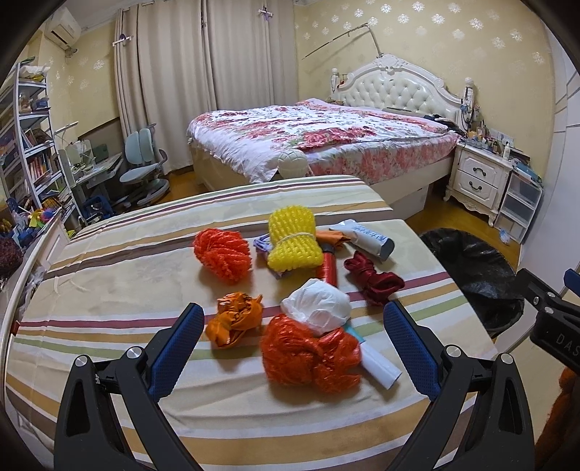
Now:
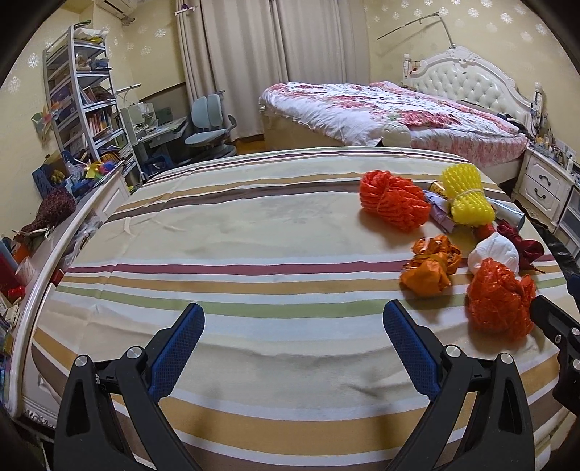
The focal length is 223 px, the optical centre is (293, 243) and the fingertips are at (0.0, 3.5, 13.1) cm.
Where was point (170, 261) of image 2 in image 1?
[79, 317]
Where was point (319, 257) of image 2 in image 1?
[159, 313]
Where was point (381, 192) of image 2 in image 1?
[204, 252]
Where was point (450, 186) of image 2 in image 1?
[271, 233]
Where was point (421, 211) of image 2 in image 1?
[238, 264]
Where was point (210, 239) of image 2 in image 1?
[102, 298]
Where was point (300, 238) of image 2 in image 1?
[151, 297]
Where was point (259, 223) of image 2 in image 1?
[131, 283]
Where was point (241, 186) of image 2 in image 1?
[128, 247]
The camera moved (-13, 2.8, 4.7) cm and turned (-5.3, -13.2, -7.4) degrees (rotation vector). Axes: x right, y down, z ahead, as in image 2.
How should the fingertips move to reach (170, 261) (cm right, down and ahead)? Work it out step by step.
Match in image 1: (79, 317)
Lens distortion: too large to triangulate
Depth by eye ~ 21.8 cm
Right of the camera ~ -13.5 cm
Down from the camera ~ 1.9 cm
From the fingertips = (right, down, depth) - fingertips = (-13.5, 1.9, 21.8) - (0.0, 3.5, 13.1) = (-13.5, -1.6, 8.7) cm
Between the fingers? no
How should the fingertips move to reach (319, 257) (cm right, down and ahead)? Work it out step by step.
Match in image 1: (159, 313)
Lens distortion: too large to triangulate
Depth by eye ~ 19.9 cm
Right of the camera = (x - centre x) * depth / focal length = (319 - 293) * 19.9 / 223 = 2.3 cm
Down from the camera = (y - centre y) * depth / focal length = (257 - 243) * 19.9 / 223 = 1.2 cm
From the fingertips = (right, down, depth) - fingertips = (2.3, 1.2, 19.9) - (0.0, 3.5, 13.1) = (2.3, -2.3, 6.8) cm
Between the fingers? no
